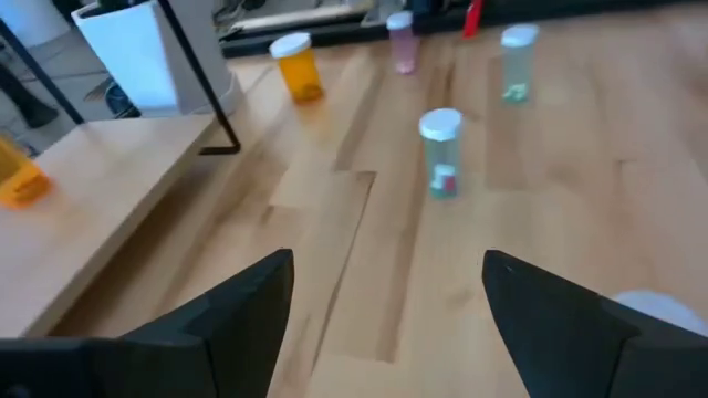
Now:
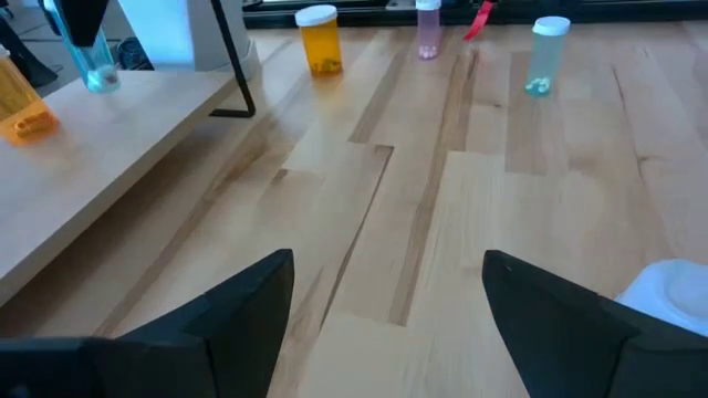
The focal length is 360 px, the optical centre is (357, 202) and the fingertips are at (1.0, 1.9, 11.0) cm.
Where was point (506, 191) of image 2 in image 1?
[487, 210]
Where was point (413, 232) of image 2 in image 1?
[397, 263]
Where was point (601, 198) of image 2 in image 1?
[581, 210]
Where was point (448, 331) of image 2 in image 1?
[436, 364]
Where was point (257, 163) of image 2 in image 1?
[245, 201]
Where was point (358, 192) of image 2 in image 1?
[343, 225]
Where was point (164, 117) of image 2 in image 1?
[152, 166]
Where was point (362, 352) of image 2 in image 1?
[353, 393]
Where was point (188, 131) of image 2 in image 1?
[179, 174]
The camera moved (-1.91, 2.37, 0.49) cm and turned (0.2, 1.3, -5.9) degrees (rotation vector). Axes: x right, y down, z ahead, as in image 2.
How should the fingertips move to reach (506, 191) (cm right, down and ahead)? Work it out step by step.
Match in image 1: (487, 210)
Lens distortion: small
With the camera's turn undone = (487, 210) rotated by (-0.2, -1.3, 5.9) degrees = (476, 224)
Disparity in y = 224 - 191 = 33 px
Pixels from centre = 224 - 202 = 22 px
Depth = (focal length · move down - pixels from centre · move ahead) / disparity = (360 · 2.37 - 22 · 0.49) / 33 = (853.2 - 10.78) / 33 = 842.42 / 33 = 25.5 cm
Right of the camera = (x - centre x) · depth / focal length = (506 - 357) · 25.5 / 360 = 10.6 cm
Down from the camera = (y - centre y) · depth / focal length = (191 - 202) · 25.5 / 360 = -0.8 cm
From the fingertips = (right, down, depth) - fingertips = (10.6, -0.8, 25.5) - (1.0, 1.9, 11.0) = (9.6, -2.7, 14.5) cm
Between the fingers? no
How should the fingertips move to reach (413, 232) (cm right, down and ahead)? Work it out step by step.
Match in image 1: (397, 263)
Lens distortion: small
With the camera's turn undone = (397, 263) rotated by (-0.2, -1.3, 5.9) degrees = (382, 268)
Disparity in y = 268 - 232 = 36 px
Pixels from centre = 268 - 202 = 66 px
Depth = (focal length · move down - pixels from centre · move ahead) / disparity = (360 · 2.37 - 66 · 0.49) / 36 = (853.2 - 32.34) / 36 = 820.86 / 36 = 22.8 cm
Right of the camera = (x - centre x) · depth / focal length = (413 - 357) · 22.8 / 360 = 3.5 cm
Down from the camera = (y - centre y) · depth / focal length = (232 - 202) · 22.8 / 360 = 1.9 cm
From the fingertips = (right, down, depth) - fingertips = (3.5, 1.9, 22.8) - (1.0, 1.9, 11.0) = (2.5, 0.0, 11.8) cm
Between the fingers? no
